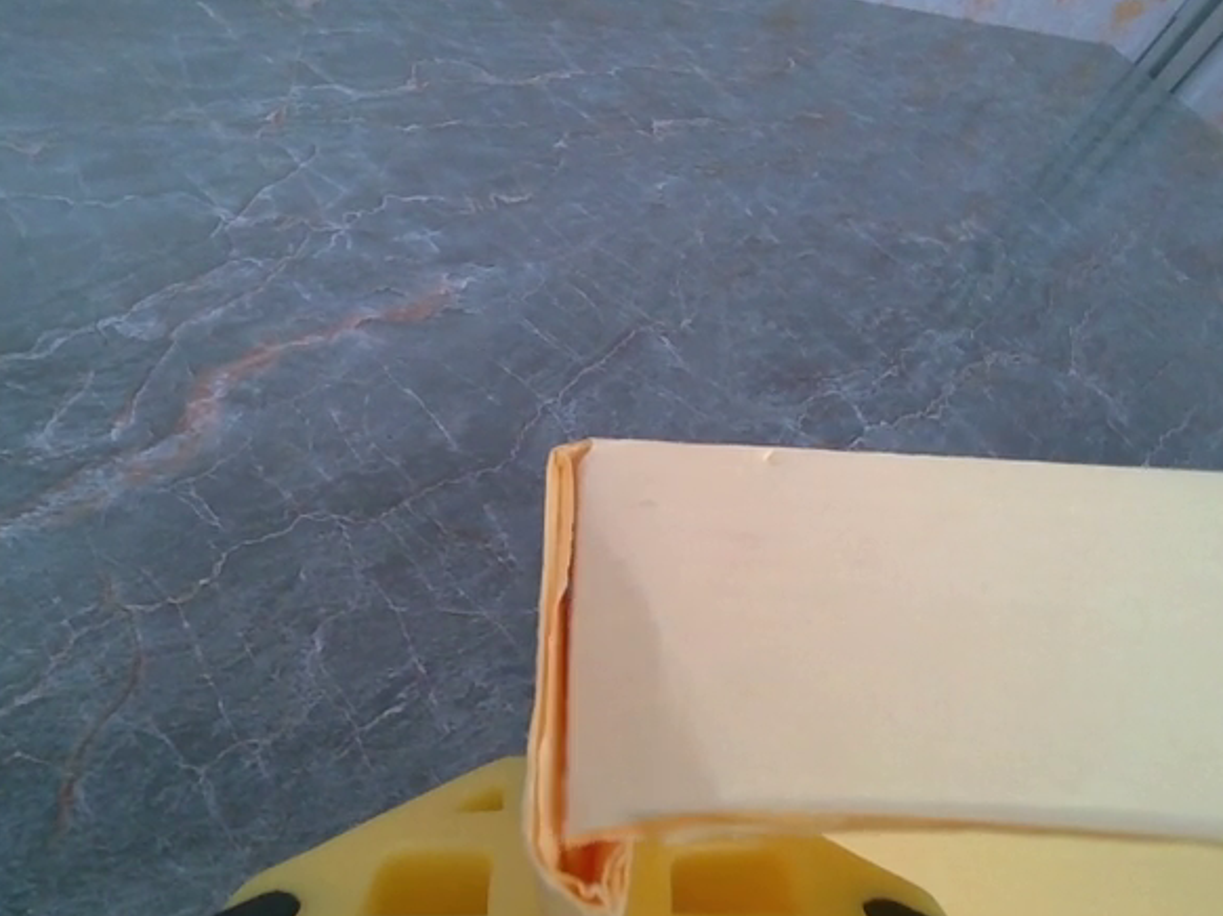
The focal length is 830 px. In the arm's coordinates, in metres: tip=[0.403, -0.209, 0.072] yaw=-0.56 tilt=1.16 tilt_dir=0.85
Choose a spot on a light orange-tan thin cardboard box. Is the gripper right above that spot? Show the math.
Light orange-tan thin cardboard box: pixel (967, 671)
Going straight down, the gripper lands at: (578, 805)
Gap right in the picture ≈ 0.012 m
Gap up in the picture ≈ -0.006 m, after correcting for the viewing angle (in raw pixels, the point is above the landing spot)
Picture right, in the arm's axes = (cos(yaw), sin(yaw)) = (cos(-0.56), sin(-0.56)) = (0.847, -0.531)
Picture up, in the arm's axes = (-sin(yaw), cos(yaw)) = (0.531, 0.847)
Move = gap right * picture right + gap up * picture up = 0.012 * (0.847, -0.531) + (-0.006) * (0.531, 0.847) = (0.007, -0.011) m
Goal = tip + move = (0.403, -0.209) + (0.007, -0.011) = (0.410, -0.220) m
Distance to move = sqrt(0.007^2 + (-0.011)^2) = 0.013 m
Lined up (within 0.02 m)? 0.013 < 0.02, so yes
